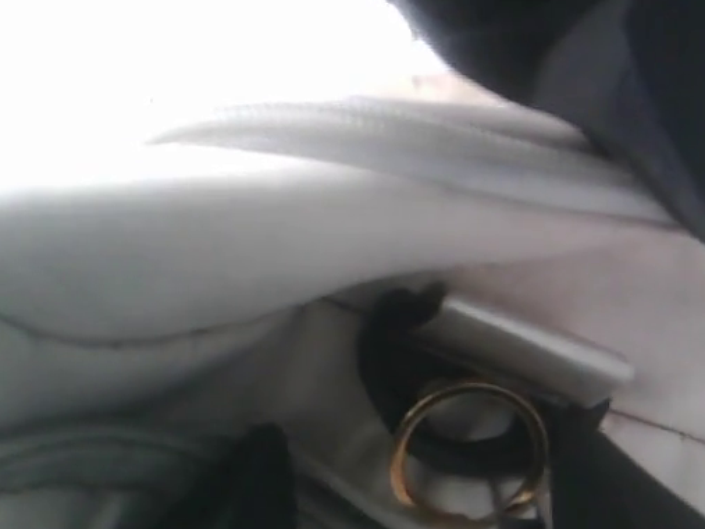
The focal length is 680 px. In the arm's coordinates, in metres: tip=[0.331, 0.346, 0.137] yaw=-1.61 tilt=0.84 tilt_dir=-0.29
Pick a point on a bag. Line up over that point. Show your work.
Bag: pixel (213, 256)
Spot straight below the gripper: (417, 480)
Offset right in the picture ~ -0.039 m
Offset up in the picture ~ 0.019 m
Picture right, in the arm's axes = (cos(yaw), sin(yaw)) = (cos(-1.61), sin(-1.61)) = (-0.039, -0.999)
Picture up, in the arm's axes = (-sin(yaw), cos(yaw)) = (0.999, -0.039)
Move = offset right * picture right + offset up * picture up = -0.039 * (-0.039, -0.999) + 0.019 * (0.999, -0.039) = (0.021, 0.038) m
New position = tip + move = (0.331, 0.346) + (0.021, 0.038) = (0.352, 0.384) m
Length of the move = sqrt(0.021**2 + 0.038**2) = 0.043 m
Already lined up (within 0.02 m)? 0.043 >= 0.02, so no
